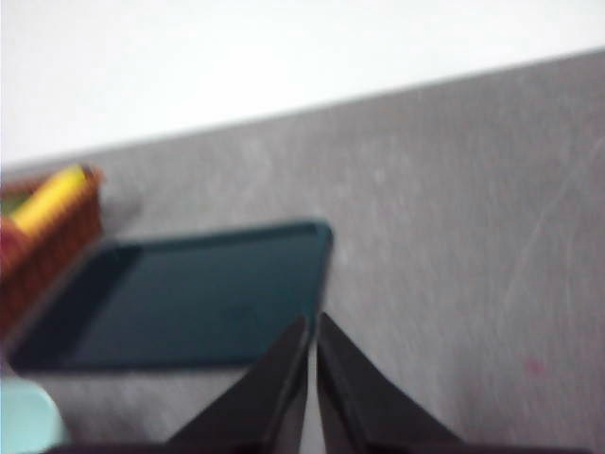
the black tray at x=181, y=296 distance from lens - 369mm.
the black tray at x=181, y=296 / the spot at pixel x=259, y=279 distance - 71mm.
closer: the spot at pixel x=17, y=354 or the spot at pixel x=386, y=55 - The spot at pixel x=17, y=354.
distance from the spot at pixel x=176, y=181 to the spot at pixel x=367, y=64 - 338mm.
